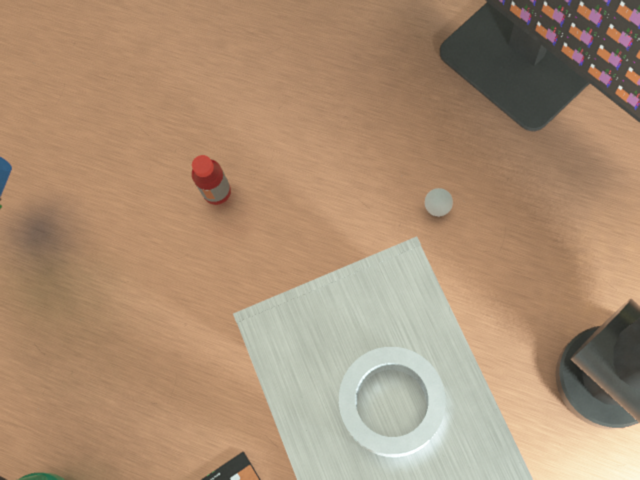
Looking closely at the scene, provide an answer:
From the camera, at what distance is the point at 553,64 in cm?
127.6

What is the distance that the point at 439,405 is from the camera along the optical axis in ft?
2.68

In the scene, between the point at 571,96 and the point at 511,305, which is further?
the point at 571,96

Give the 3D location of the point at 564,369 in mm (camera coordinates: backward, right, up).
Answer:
(-1103, 341, -181)

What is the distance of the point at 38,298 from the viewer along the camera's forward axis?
123.5cm

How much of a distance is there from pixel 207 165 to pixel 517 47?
21.11 inches

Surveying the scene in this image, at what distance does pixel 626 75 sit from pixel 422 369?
0.55 metres

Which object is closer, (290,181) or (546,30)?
(546,30)

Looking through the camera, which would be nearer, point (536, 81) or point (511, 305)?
point (511, 305)

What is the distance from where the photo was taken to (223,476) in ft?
3.68

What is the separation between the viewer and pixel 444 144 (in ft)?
4.13

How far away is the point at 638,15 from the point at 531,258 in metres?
0.38

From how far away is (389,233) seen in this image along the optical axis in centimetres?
122.2

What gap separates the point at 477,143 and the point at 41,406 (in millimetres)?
782

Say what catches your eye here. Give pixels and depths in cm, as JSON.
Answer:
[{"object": "ball", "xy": [438, 202], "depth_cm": 118.7}]

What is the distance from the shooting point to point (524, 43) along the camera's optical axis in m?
1.25

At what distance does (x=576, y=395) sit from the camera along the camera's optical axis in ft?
3.58

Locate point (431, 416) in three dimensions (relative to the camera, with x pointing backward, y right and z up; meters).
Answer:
(-0.813, 0.115, -0.182)
